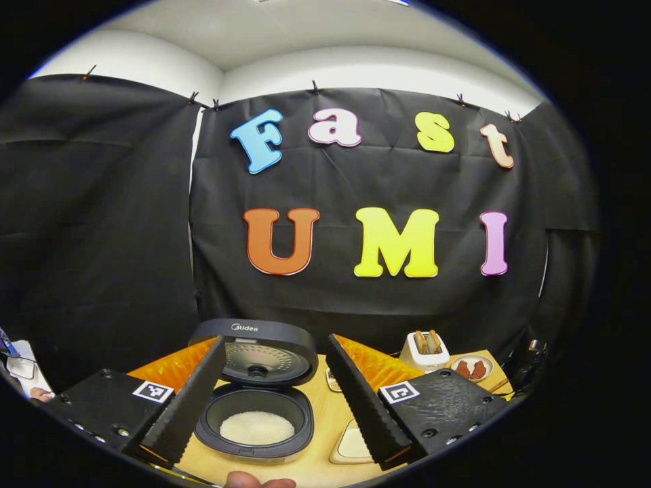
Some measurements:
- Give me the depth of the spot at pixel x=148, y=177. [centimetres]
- Around 60.1 centimetres.
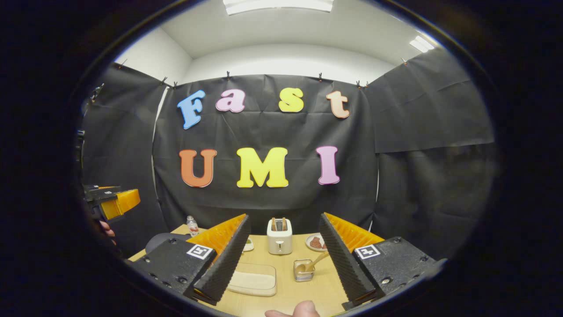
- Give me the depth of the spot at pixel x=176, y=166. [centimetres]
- Around 85.3 centimetres.
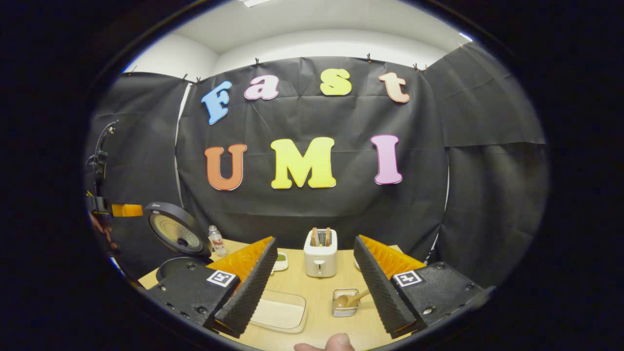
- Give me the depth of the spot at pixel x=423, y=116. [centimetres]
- Around 79.7 centimetres.
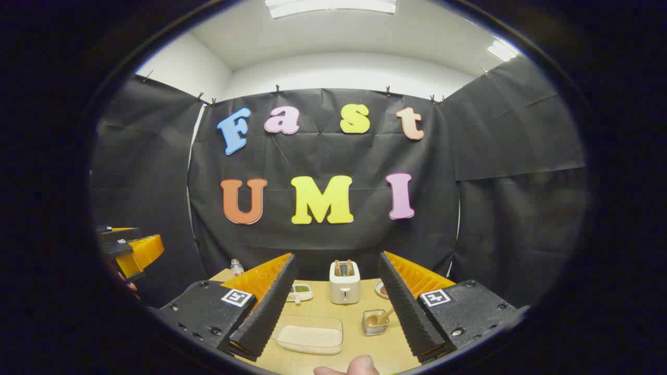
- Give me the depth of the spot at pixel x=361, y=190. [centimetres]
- Around 99.0 centimetres.
